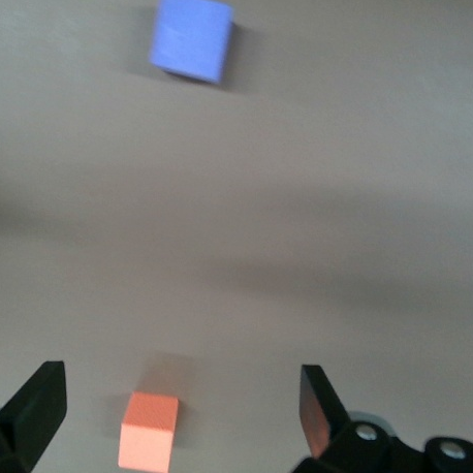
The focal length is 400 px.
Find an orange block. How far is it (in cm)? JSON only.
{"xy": [149, 444], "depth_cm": 46.7}
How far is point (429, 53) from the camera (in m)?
0.39
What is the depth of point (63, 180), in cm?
43.6
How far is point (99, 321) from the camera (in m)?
0.49
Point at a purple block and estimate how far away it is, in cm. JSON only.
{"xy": [190, 34], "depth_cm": 33.9}
